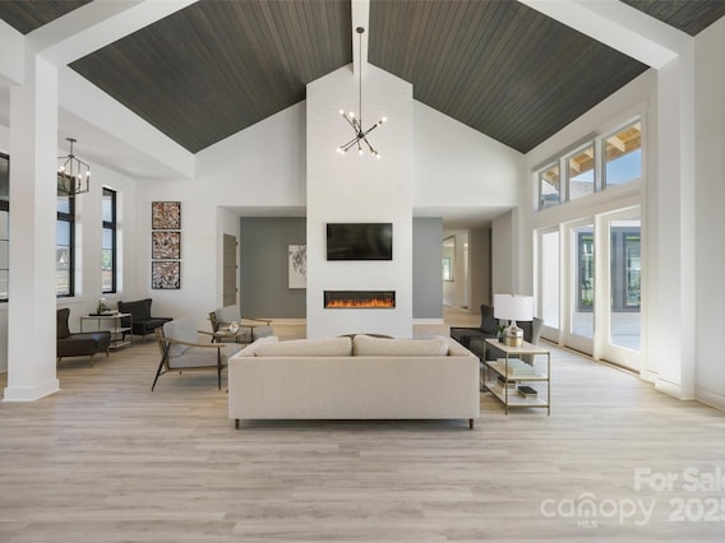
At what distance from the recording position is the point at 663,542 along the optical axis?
1981mm

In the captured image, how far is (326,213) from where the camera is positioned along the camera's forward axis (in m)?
7.48

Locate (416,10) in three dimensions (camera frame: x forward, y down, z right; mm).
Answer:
(5463, -3628, 751)

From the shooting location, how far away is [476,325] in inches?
381

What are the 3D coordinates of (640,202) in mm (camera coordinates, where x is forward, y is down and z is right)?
(4989, -877, 3492)

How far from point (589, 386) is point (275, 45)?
20.9ft

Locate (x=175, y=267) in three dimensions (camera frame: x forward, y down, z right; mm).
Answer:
(8151, -95, -3913)

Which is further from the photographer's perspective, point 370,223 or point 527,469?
point 370,223

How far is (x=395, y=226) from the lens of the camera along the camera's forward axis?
747cm

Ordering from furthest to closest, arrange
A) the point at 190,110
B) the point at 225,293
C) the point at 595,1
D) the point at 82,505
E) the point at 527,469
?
the point at 225,293 → the point at 190,110 → the point at 595,1 → the point at 527,469 → the point at 82,505

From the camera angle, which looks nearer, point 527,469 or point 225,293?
point 527,469

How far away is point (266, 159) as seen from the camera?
8.15 meters

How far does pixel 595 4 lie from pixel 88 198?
7982mm

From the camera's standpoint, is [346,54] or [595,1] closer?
[595,1]

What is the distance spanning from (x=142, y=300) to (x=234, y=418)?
5667mm

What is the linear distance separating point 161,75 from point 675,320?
7.07 metres

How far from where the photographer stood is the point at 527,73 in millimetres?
5846

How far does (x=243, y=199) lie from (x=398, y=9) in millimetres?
4580

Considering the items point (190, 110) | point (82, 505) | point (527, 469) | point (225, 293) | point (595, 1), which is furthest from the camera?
point (225, 293)

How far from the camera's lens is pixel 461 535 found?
6.55ft

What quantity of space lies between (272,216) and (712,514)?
29.3 ft

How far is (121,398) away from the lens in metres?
4.11

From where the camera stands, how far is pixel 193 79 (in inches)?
230
